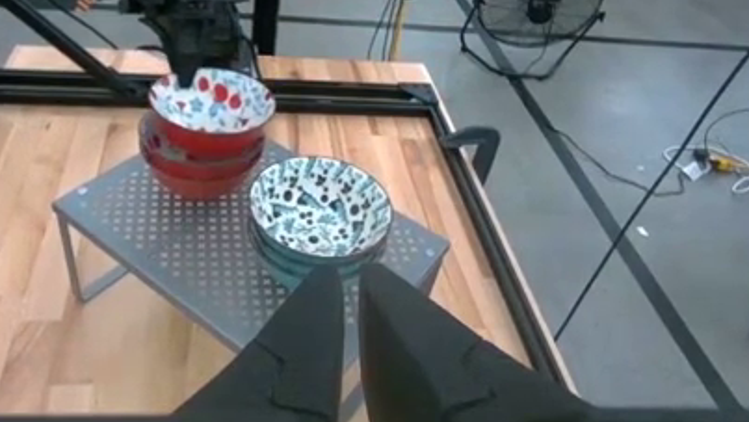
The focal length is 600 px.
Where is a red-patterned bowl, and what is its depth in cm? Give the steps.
Position in the image: (216, 114)
Edge pixels: (155, 113), (274, 113)
Span in the image = 274 − 155 = 119 px
Actual span ≈ 11.0 cm
Distance = focal length × actual span ÷ span in the image = 600 × 11.0 ÷ 119 = 55.5 cm
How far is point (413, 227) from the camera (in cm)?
60.6
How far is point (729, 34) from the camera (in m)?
3.520
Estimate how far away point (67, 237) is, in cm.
60.8
